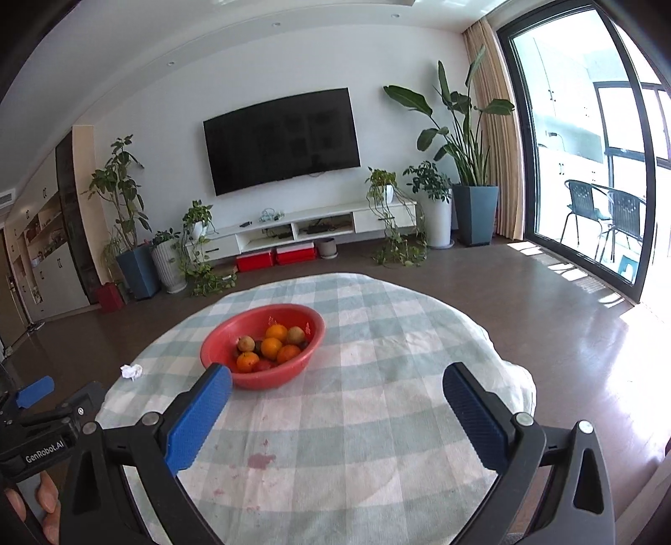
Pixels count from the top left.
From where this photo was taken, how far away is the spot at pixel (425, 343) in m? A rough figure will do.

around 0.4 m

Measure how far the spot at pixel (343, 102) and the spot at pixel (502, 167) are from each other. In m, please. A rough figure will do.

around 1.6 m

Identify the one closer to the camera: the spot at pixel (528, 377) or the spot at pixel (502, 167).

the spot at pixel (528, 377)

What's the camera's distance to the spot at pixel (303, 145) in m? A rough figure will do.

around 2.0 m

Please tell me the depth of the spot at pixel (477, 111) as seen from the camera. In m, please. A rough figure will do.

around 1.8 m

From the camera, how far is the spot at pixel (343, 102) in m? A rough figure will do.

around 1.8 m

Guess how far the spot at pixel (440, 268) is from the lens. In m, please. A rough figure will do.

around 1.8 m

